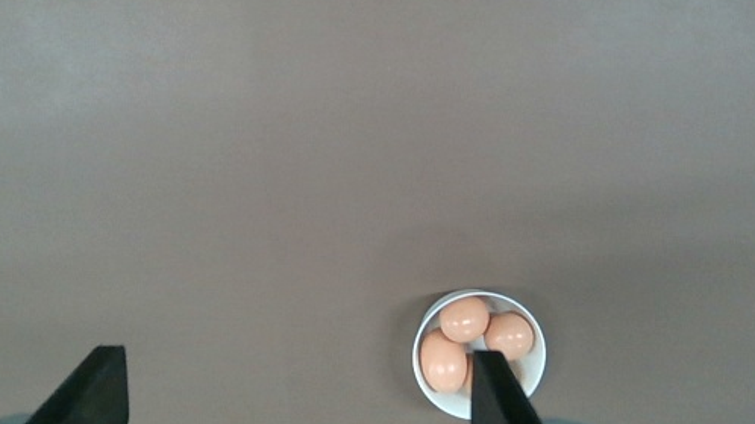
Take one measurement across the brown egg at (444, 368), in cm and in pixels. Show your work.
Real span ≈ 5.0 cm
Endpoints: (444, 333), (444, 391)
Span in the image = 391 - 333 = 58 px
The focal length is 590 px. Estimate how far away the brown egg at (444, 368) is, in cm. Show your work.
Distance = focal length × real span / span in the image = 590 × 5.0 / 58 = 50.9 cm
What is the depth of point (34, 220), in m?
0.559
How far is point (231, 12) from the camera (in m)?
0.538
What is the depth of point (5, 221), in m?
0.559
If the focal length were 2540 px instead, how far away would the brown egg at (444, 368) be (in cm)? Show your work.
Distance = focal length × real span / span in the image = 2540 × 5.0 / 58 = 219.0 cm
